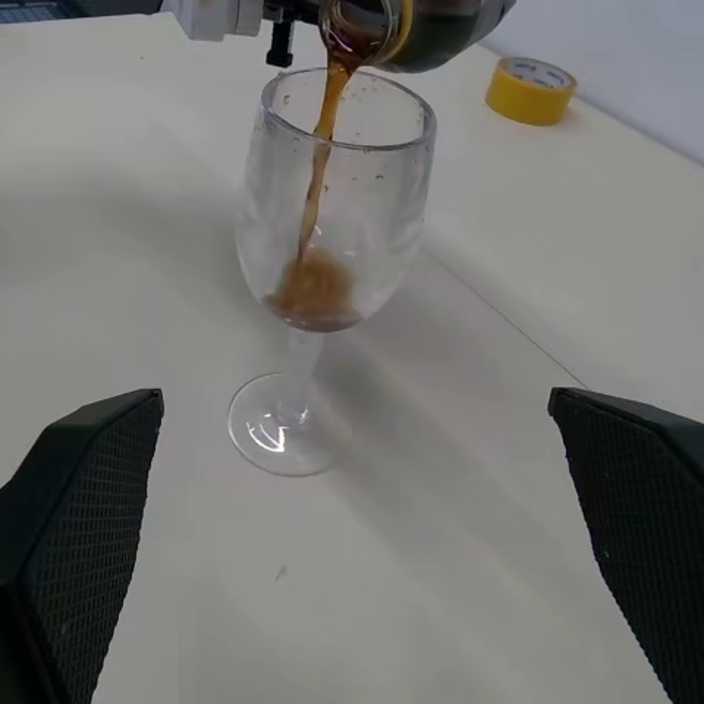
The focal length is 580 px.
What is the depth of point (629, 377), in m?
0.385
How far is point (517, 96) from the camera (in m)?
0.632
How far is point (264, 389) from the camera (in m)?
0.334
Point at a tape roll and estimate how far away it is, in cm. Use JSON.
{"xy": [531, 88], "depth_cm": 62.4}
